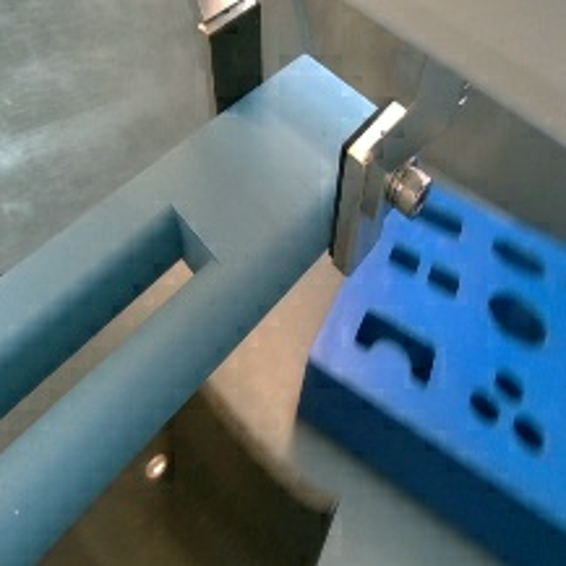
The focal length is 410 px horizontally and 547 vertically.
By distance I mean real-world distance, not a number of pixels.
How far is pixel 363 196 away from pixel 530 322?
276 millimetres

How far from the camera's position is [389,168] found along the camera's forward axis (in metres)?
0.11

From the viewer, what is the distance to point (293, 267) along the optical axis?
0.401 feet

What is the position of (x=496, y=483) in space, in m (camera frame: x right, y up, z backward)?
(0.119, -0.084, -0.231)

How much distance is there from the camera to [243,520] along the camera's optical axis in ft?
0.79

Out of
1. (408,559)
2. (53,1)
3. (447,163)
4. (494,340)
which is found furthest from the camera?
(447,163)

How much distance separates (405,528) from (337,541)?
0.04m

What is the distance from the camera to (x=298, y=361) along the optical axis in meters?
0.33

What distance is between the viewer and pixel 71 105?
37.2 centimetres

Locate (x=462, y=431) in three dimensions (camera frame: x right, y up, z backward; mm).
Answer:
(107, -66, -246)

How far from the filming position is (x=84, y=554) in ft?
0.71

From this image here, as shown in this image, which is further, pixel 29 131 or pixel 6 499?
pixel 29 131

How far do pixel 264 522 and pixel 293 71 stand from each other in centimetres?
17.8

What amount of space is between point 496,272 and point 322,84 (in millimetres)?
258

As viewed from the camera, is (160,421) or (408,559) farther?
(408,559)

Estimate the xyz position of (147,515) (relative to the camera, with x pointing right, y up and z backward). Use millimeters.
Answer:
(-78, -100, -235)

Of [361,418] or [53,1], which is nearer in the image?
[361,418]

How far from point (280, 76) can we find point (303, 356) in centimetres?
20.5

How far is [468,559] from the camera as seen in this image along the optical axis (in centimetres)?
25.4

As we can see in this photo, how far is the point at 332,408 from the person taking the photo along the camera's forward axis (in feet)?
0.89

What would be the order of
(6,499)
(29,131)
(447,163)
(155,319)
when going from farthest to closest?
(447,163) > (29,131) > (155,319) > (6,499)

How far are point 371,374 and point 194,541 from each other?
0.13 metres

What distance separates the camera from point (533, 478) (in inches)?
9.22
